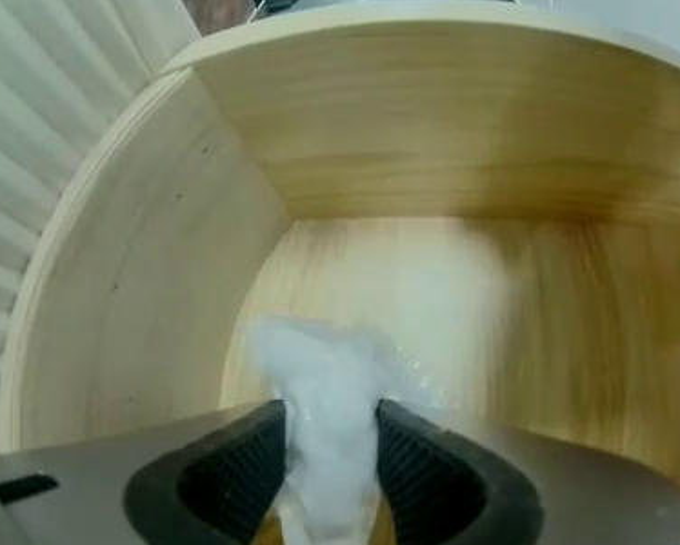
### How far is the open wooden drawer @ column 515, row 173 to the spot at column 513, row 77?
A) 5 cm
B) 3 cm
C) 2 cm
A

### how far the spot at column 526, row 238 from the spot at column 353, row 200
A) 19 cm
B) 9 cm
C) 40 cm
B

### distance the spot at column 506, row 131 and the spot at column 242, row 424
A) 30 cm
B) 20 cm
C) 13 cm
C

